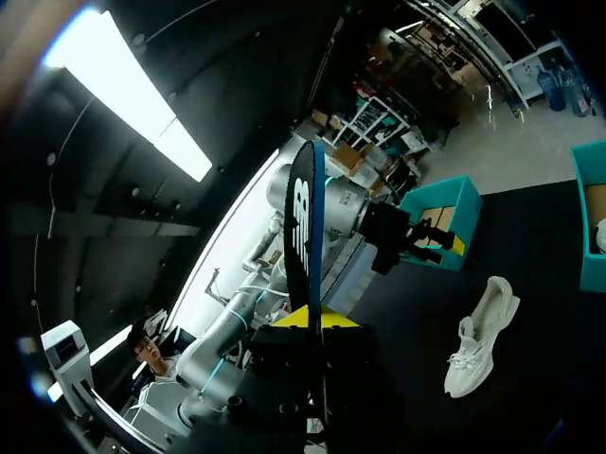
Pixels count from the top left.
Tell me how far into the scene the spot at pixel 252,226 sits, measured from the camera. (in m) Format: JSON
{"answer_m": 4.675}
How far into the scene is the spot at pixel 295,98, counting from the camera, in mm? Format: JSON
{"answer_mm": 4026}
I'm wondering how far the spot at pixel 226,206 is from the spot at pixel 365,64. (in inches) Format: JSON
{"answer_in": 167.8}
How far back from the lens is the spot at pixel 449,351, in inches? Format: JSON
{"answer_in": 14.5}
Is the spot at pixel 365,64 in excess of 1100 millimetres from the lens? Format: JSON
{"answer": true}
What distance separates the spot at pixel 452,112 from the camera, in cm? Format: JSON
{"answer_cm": 284.1}
